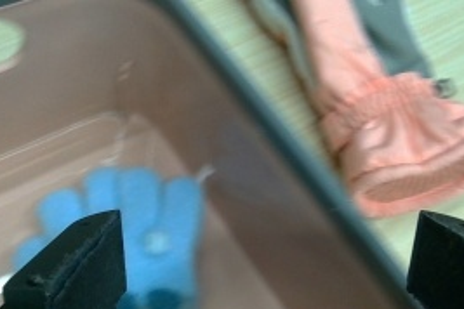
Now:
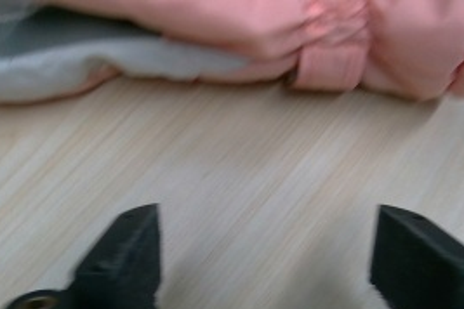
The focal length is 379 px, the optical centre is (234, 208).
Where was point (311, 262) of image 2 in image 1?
out of view
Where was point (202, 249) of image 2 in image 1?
out of view
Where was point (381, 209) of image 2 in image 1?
on the gripper
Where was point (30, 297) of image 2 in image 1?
on the gripper
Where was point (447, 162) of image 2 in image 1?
out of view
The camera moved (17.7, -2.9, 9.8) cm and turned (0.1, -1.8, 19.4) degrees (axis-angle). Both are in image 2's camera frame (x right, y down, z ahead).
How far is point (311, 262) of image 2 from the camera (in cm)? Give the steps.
Same point in image 1: out of view, so can't triangulate
Depth: about 12.1 cm
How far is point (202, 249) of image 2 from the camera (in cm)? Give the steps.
Same point in image 1: out of view, so can't triangulate
Depth: about 12.2 cm
